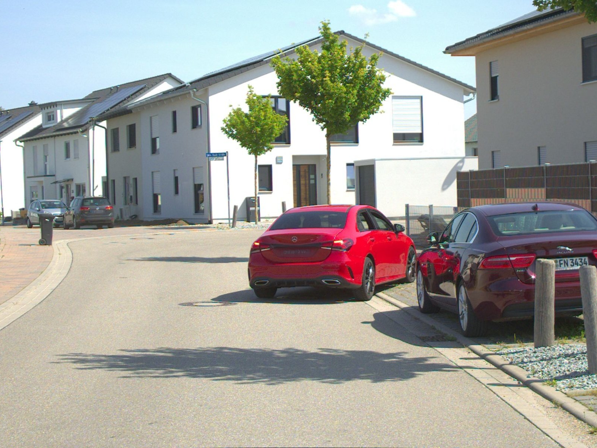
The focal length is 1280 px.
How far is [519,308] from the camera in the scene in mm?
13099

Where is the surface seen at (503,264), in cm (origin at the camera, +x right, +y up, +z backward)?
(211, -42, -1319)

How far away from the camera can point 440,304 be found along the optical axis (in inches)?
647

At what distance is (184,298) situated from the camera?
19480 mm

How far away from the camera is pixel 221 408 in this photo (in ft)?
30.7

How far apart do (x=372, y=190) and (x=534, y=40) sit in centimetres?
2039

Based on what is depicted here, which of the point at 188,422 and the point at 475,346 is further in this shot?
the point at 475,346

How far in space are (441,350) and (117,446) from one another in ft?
19.0

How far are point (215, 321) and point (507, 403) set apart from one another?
689 centimetres

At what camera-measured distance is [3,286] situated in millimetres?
21412

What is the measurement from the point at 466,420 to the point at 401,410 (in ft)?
1.91

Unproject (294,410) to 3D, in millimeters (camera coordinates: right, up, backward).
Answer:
(-27, -1351, -9322)

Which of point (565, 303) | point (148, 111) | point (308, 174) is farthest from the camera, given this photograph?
point (148, 111)

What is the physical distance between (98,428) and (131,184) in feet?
210

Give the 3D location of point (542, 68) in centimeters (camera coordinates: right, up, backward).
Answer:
(697, 440, -3651)

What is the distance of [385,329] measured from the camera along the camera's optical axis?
598 inches

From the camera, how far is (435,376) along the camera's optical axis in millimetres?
11149

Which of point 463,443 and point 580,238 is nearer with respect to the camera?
point 463,443

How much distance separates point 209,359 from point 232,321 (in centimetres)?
372

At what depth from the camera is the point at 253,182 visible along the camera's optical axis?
57056mm

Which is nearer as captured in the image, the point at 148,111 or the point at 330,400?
the point at 330,400

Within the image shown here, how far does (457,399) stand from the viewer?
9.86 metres

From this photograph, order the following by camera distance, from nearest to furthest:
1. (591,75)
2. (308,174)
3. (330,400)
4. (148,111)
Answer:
1. (330,400)
2. (591,75)
3. (308,174)
4. (148,111)
